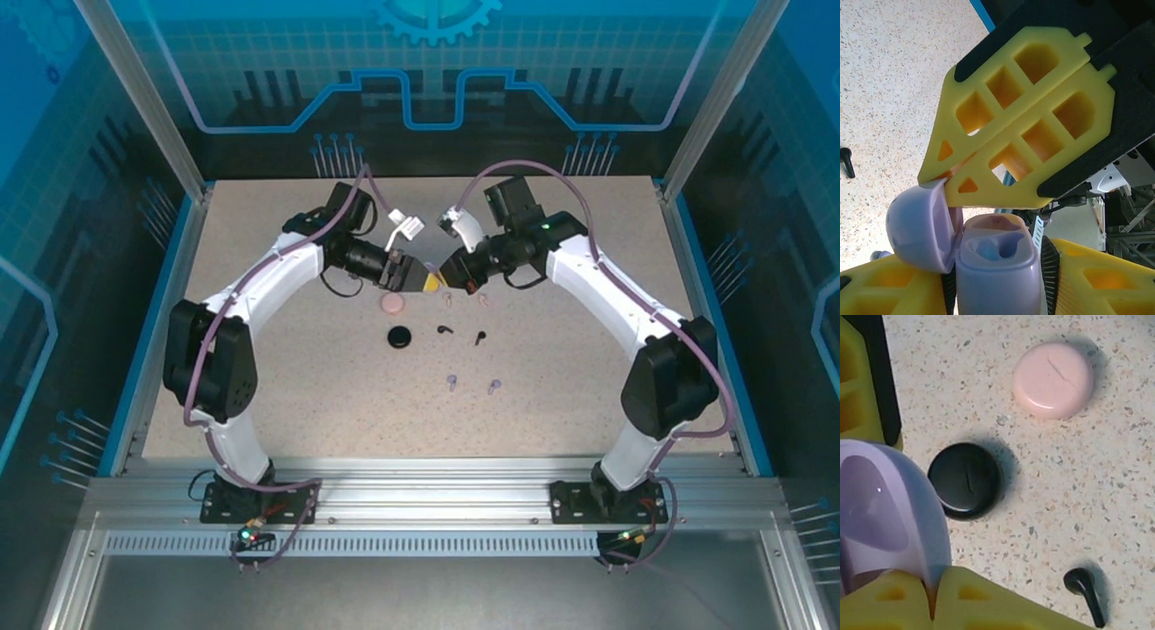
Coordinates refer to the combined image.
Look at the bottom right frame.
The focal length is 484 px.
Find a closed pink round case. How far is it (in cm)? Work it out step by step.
Pixel: (1054, 379)
Edges: (1014, 379), (1094, 379)
Apparent span = 1094 - 1014 = 80 px
Physical span ≈ 4.8 cm
Distance from the camera = focal length · physical span / apparent span = 484 · 4.8 / 80 = 29.0 cm
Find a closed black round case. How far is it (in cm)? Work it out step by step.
Pixel: (966, 483)
Edges: (951, 446), (983, 514)
Apparent span = √((983 - 951)² + (514 - 446)²) = 75 px
Physical span ≈ 4.6 cm
Distance from the camera = focal length · physical span / apparent span = 484 · 4.6 / 75 = 29.7 cm
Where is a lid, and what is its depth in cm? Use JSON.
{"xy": [880, 507], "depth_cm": 8.4}
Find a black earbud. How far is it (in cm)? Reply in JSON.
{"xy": [1089, 593], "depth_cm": 26.0}
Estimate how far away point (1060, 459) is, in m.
0.30
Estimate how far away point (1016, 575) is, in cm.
28.7
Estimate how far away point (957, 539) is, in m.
0.31
